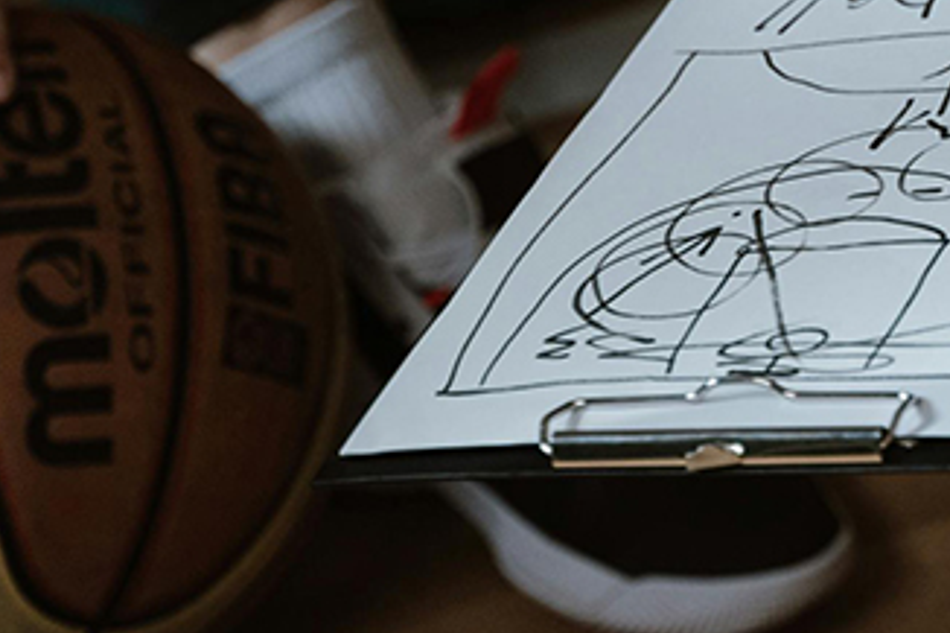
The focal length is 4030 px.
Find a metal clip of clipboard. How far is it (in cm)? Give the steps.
Pixel: (735, 444)
Opposite edges: (537, 439), (922, 418)
Size in the image = sqrt((922 - 537)^2 + (439 - 418)^2) = 386 px
True size ≈ 10.1 cm
Distance = focal length * true size / size in the image = 4030 * 10.1 / 386 = 105.4 cm
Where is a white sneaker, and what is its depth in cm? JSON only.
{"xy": [581, 520], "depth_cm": 140.3}
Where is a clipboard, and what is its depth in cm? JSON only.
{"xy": [861, 412], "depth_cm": 105.1}
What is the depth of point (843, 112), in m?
1.171
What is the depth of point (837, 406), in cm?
105.6
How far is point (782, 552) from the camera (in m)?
1.395
